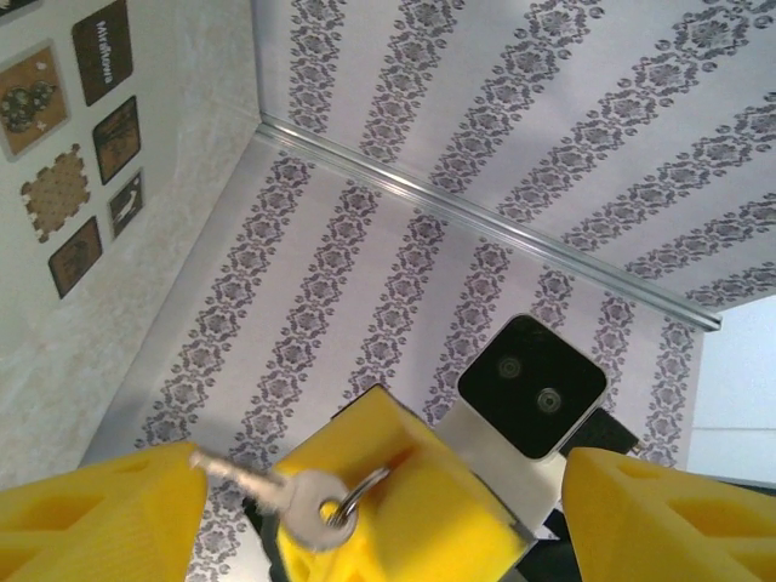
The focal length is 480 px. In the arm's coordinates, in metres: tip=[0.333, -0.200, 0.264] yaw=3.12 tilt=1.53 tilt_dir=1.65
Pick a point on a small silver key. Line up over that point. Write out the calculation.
Small silver key: pixel (297, 496)
Spot straight below the gripper: (384, 469)
Offset right in the image ≈ -0.016 m
Offset up in the image ≈ -0.002 m
Image right, in the arm's axes = (cos(yaw), sin(yaw)) = (cos(3.12), sin(3.12)) = (-1.000, 0.022)
Image up, in the arm's axes = (-sin(yaw), cos(yaw)) = (-0.022, -1.000)
Move = offset right × image right + offset up × image up = -0.016 × (-1.000, 0.022) + (-0.002) × (-0.022, -1.000) = (0.016, 0.002) m
Target = tip + move = (0.333, -0.200) + (0.016, 0.002) = (0.349, -0.198) m
Length of the move = √(0.016² + 0.002²) = 0.016 m
Already lined up (within 0.02 m)? 0.016 < 0.02, so yes
